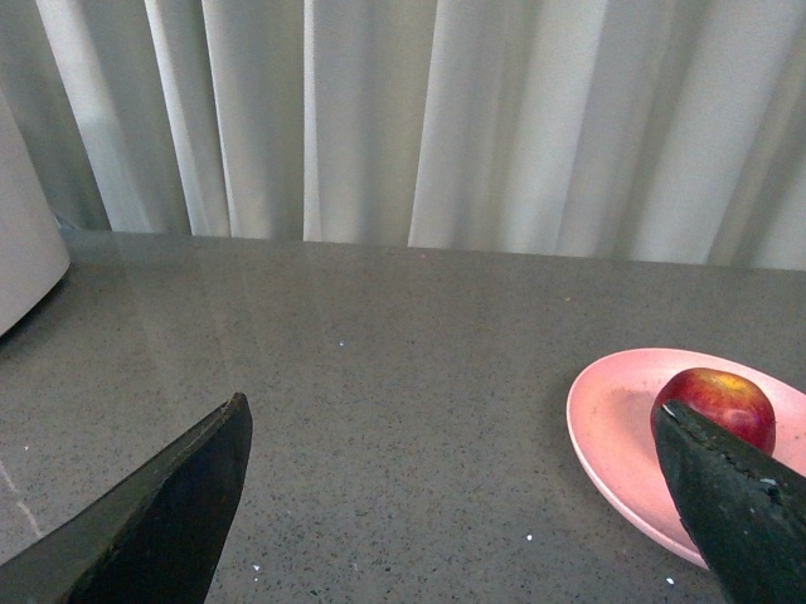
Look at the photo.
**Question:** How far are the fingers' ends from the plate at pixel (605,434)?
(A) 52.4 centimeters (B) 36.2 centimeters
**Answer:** (B)

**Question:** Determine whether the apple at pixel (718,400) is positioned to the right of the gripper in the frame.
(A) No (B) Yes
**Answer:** (B)

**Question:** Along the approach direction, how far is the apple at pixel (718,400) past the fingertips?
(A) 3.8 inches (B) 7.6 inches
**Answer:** (B)

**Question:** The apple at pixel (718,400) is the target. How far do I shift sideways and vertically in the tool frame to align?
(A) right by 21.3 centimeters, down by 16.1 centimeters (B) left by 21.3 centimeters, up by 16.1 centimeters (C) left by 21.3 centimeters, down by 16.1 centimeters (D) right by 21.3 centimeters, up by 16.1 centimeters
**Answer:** (A)

